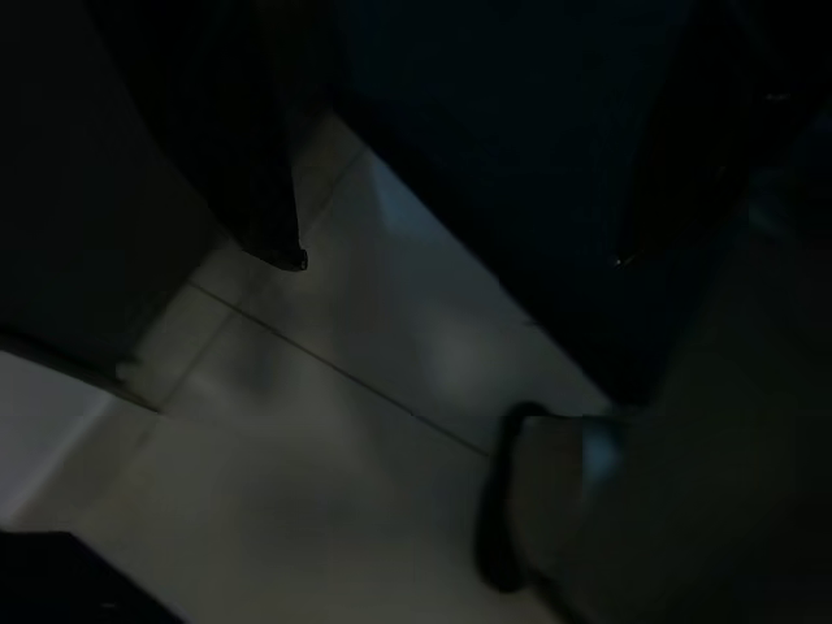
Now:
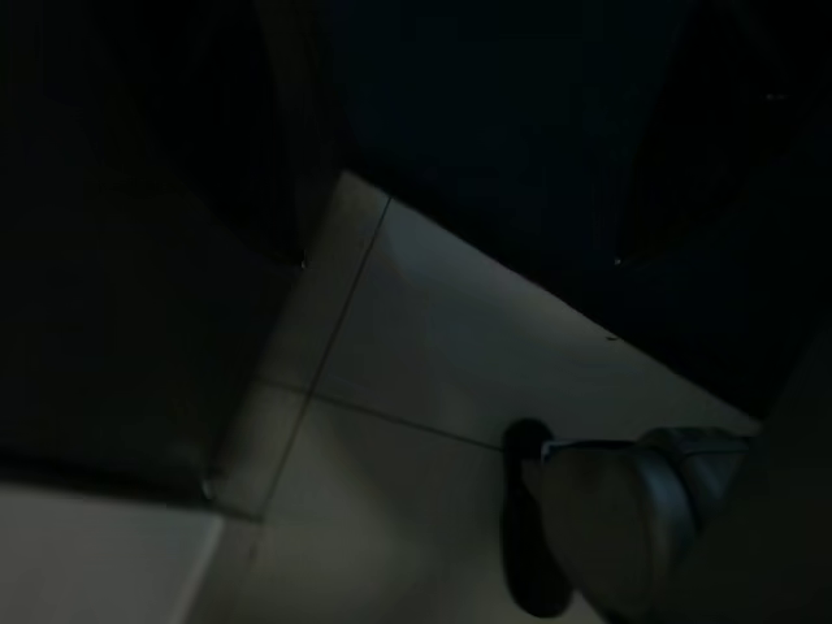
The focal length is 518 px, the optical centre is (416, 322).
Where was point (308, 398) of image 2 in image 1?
[234, 312]
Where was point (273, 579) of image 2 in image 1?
[158, 465]
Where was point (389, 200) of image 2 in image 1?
[364, 150]
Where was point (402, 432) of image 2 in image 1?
[312, 365]
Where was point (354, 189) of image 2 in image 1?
[333, 129]
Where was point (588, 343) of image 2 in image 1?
[510, 328]
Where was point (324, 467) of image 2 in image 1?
[232, 379]
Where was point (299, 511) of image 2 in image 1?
[199, 412]
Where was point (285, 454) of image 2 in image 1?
[200, 358]
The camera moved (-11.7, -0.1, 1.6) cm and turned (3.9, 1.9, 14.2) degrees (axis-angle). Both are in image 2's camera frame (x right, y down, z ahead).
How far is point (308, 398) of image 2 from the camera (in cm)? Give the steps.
Match in image 1: (234, 312)
Lens distortion: small
Corrected for the turn = (234, 312) rotated by (-3.9, -1.9, -14.2) degrees = (221, 395)
Disparity in x = 221 - 308 = -87 px
Pixels from centre = 221 - 416 = -195 px
Depth = (focal length * move right - pixels from centre * move ahead) / disparity = (518 * (-11.7) - (-195) * 1.6) / (-87) = (-6060.6 - (-312)) / (-87) = -5748.6 / (-87) = 66.1 cm
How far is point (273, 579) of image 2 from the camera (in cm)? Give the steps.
Match in image 1: (158, 465)
Lens distortion: small
Corrected for the turn = (158, 465) rotated by (-3.9, -1.9, -14.2) degrees = (179, 570)
Disparity in x = 179 - 273 = -94 px
Pixels from centre = 179 - 416 = -237 px
Depth = (focal length * move right - pixels from centre * move ahead) / disparity = (518 * (-11.7) - (-237) * 1.6) / (-94) = (-6060.6 - (-379.2)) / (-94) = -5681.4 / (-94) = 60.4 cm
